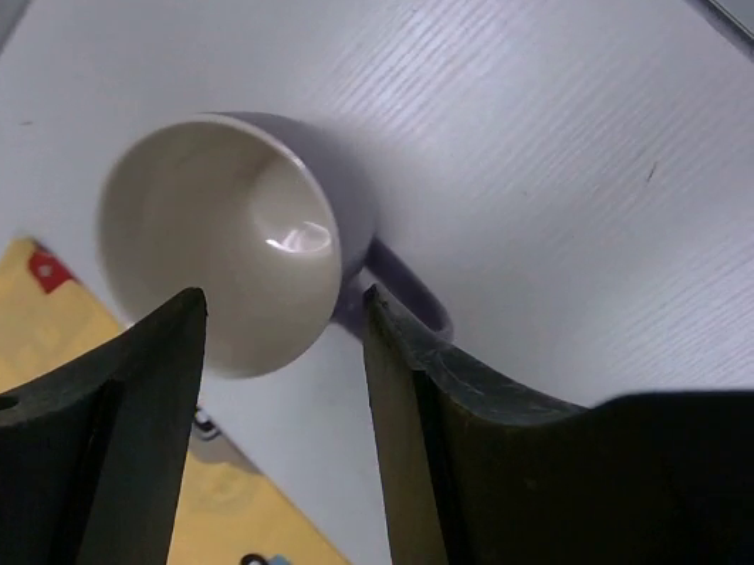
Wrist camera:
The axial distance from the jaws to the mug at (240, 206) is 3.2 inches.
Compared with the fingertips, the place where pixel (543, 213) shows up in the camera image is higher.
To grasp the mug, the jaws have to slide left.
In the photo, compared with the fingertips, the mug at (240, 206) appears higher.
